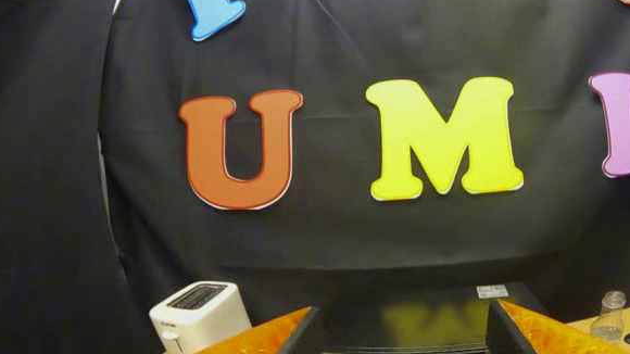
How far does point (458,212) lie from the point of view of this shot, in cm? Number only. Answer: 66.4
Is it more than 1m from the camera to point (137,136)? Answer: No
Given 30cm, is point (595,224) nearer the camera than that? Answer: No
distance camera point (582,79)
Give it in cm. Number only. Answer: 58.7
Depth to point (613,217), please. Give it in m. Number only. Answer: 0.560
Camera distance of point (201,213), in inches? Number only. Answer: 31.0
